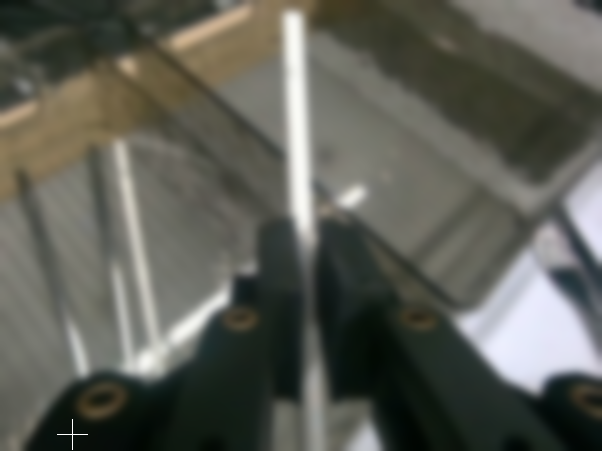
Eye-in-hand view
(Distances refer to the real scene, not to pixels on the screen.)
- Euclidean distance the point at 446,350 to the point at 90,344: 21 cm
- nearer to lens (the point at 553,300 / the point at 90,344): the point at 90,344
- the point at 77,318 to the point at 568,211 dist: 34 cm
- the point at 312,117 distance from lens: 33 cm
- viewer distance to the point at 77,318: 22 cm
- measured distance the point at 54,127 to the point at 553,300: 35 cm
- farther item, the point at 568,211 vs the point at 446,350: the point at 568,211
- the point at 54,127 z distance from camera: 26 cm
